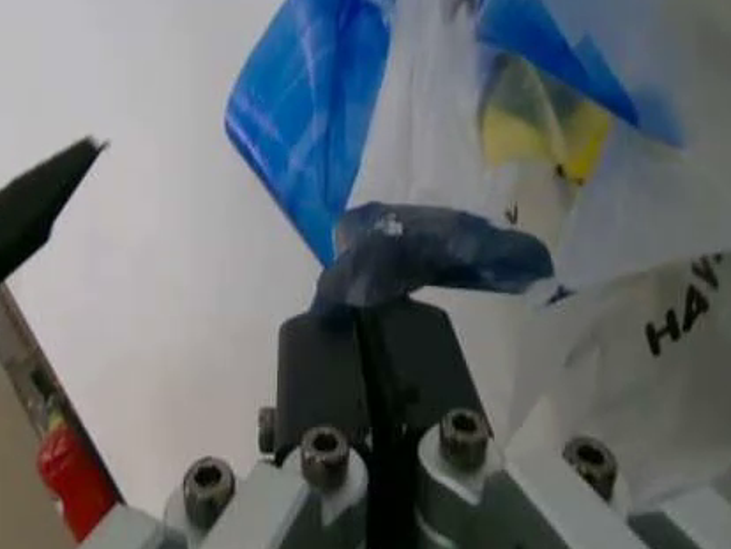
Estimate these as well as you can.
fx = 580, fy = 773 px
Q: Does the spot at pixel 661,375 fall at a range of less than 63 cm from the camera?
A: yes
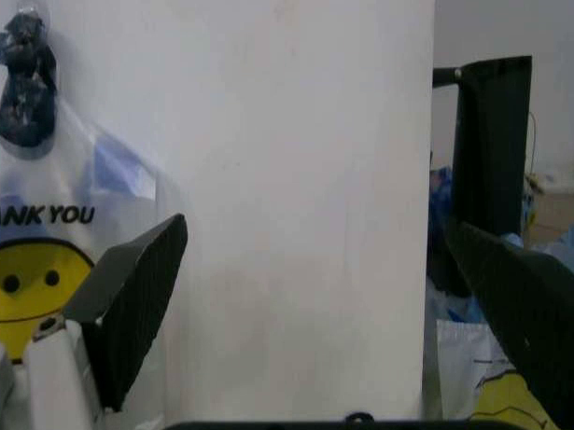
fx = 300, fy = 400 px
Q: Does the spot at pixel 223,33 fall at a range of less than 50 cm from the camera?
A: yes
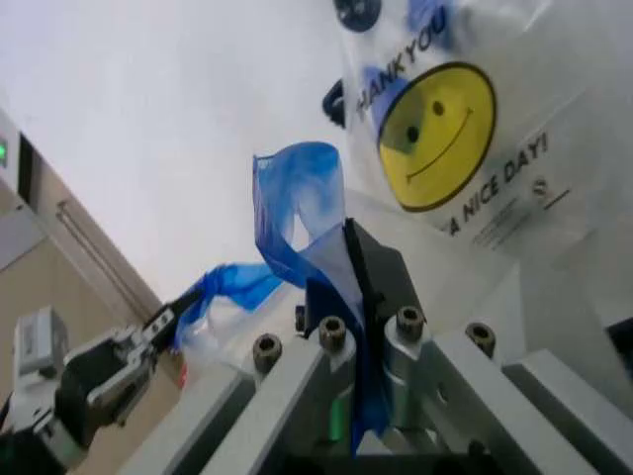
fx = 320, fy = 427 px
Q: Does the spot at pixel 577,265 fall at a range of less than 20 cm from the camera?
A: no
